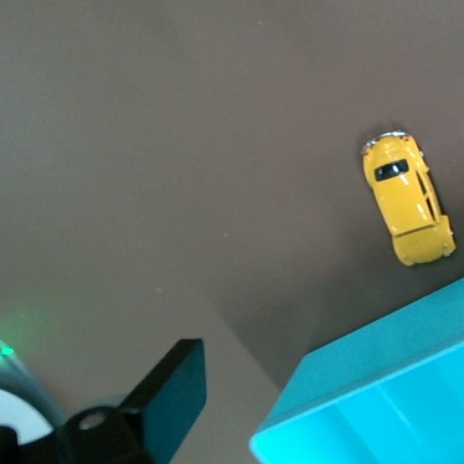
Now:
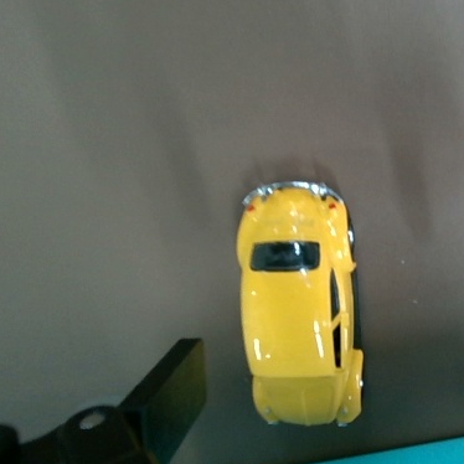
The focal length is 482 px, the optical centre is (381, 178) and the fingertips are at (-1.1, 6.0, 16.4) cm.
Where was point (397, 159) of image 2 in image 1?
[433, 107]
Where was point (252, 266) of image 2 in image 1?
[376, 180]
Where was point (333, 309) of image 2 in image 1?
[423, 191]
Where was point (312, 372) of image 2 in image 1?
[421, 224]
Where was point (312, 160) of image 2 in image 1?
[389, 121]
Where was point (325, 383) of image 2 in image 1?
[431, 230]
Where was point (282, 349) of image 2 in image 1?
[403, 220]
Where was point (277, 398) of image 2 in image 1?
[408, 247]
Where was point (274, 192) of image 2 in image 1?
[375, 142]
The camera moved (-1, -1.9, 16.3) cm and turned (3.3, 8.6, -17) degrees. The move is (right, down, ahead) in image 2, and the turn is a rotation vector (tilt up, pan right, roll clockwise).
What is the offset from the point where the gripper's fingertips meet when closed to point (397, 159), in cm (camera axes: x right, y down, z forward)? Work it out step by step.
Match in image 1: (433, 107)
Lens distortion: small
Without the rotation = (433, 107) rotated by (-3.3, -8.6, 17) degrees = (376, 143)
Shift in x = 376 - 397 = -21 px
Pixels from centre = 376 - 381 = -5 px
Depth = (focal length · move right - pixels from centre · move ahead) / shift = (482 · (-1) - (-5) · 16.3) / (-21) = (-482 - (-81.5)) / (-21) = -400.5 / (-21) = 19.1 cm
Right of the camera = (x - centre x) · depth / focal length = (397 - 381) · 19.1 / 482 = 0.6 cm
Down from the camera = (y - centre y) · depth / focal length = (159 - 178) · 19.1 / 482 = -0.8 cm
From the fingertips = (right, down, depth) - fingertips = (0.6, -0.8, 19.1) - (-1.1, 6.0, 16.4) = (1.7, -6.8, 2.7) cm
Would the fingertips close on that exact spot? no
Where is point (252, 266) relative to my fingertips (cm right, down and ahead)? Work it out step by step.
Match in image 1: (376, 180)
Lens distortion: small
Without the rotation = (376, 180) rotated by (-3.3, -8.6, 17) degrees = (299, 195)
Shift in y = 195 - 266 = -71 px
Pixels from centre = 195 - 178 = 17 px
Depth = (focal length · move down - pixels from centre · move ahead) / shift = (482 · (-1.9) - 17 · 16.3) / (-71) = (-915.8 - 277.1) / (-71) = -1192.9 / (-71) = 16.8 cm
Right of the camera = (x - centre x) · depth / focal length = (252 - 381) · 16.8 / 482 = -4.5 cm
Down from the camera = (y - centre y) · depth / focal length = (266 - 178) · 16.8 / 482 = 3.1 cm
From the fingertips = (right, down, depth) - fingertips = (-4.5, 3.1, 16.8) - (-1.1, 6.0, 16.4) = (-3.4, -2.9, 0.4) cm
Would the fingertips close on that exact spot? no
